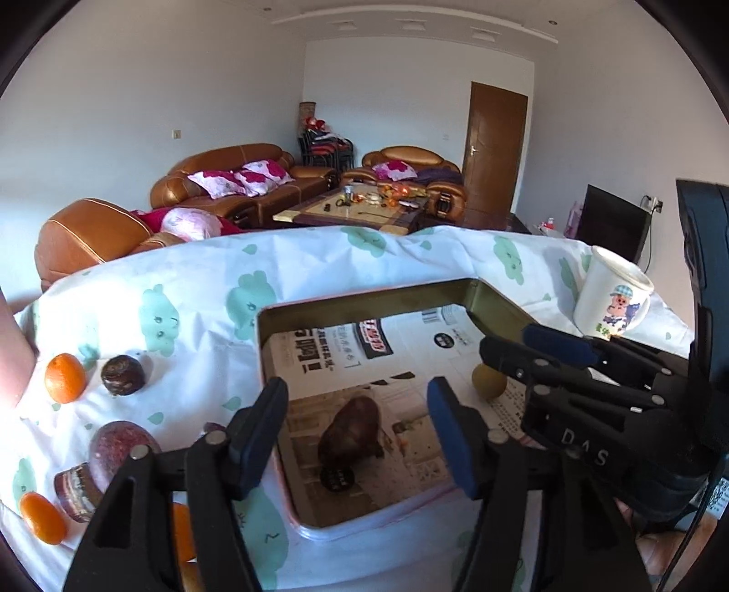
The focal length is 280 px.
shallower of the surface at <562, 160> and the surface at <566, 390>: The surface at <566, 390>.
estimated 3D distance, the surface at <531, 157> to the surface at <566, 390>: 4.5m.
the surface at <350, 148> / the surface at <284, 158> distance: 1.1m.
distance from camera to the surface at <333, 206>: 1.7m.
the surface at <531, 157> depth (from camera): 3.0m.
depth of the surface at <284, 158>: 3.1m.
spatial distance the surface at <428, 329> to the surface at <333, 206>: 1.6m.
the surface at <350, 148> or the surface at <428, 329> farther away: The surface at <350, 148>.
